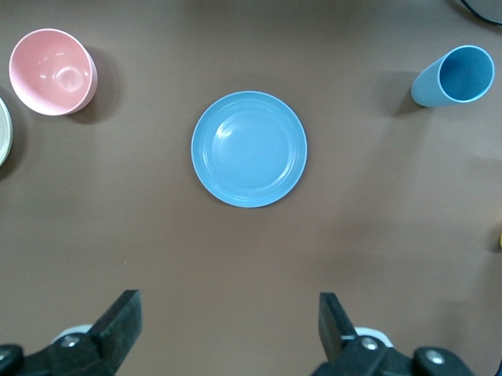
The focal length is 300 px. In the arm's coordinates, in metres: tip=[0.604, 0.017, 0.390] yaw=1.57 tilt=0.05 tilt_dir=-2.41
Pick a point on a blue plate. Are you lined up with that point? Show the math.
Blue plate: pixel (248, 140)
Where the gripper would land: (252, 206)
Gap right in the image ≈ -0.006 m
Gap up in the image ≈ 0.117 m
Image right, in the arm's axes = (cos(yaw), sin(yaw)) = (cos(1.57), sin(1.57)) = (0.001, 1.000)
Image up, in the arm's axes = (-sin(yaw), cos(yaw)) = (-1.000, 0.001)
Move = gap right * image right + gap up * image up = -0.006 * (0.001, 1.000) + 0.117 * (-1.000, 0.001) = (-0.117, -0.006) m
Target = tip + move = (0.604, 0.017) + (-0.117, -0.006) = (0.487, 0.011) m
Distance to move = sqrt((-0.117)^2 + (-0.006)^2) = 0.117 m
Lined up (within 0.02 m)? 0.117 >= 0.02, so no
